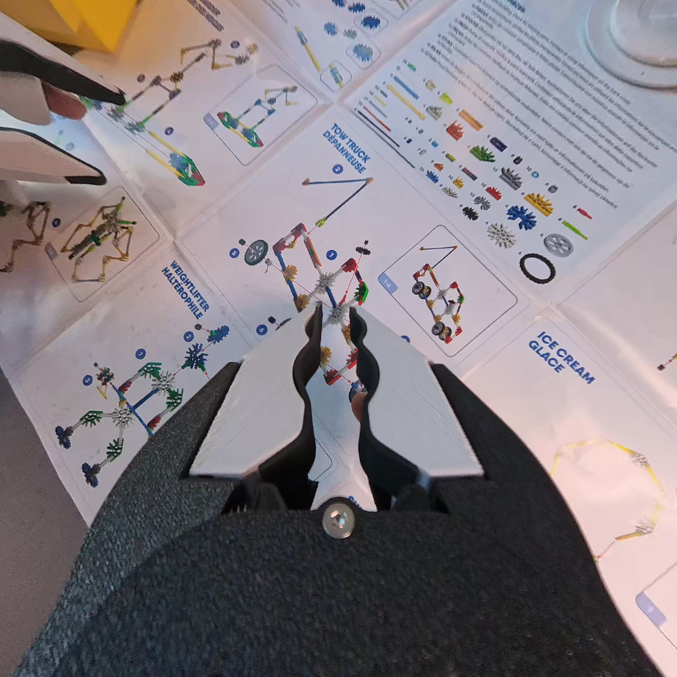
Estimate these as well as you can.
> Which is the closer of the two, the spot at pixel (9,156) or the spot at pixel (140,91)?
spot at pixel (9,156)
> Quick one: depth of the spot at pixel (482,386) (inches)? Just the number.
6.3
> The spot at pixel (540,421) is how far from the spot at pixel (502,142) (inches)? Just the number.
6.7
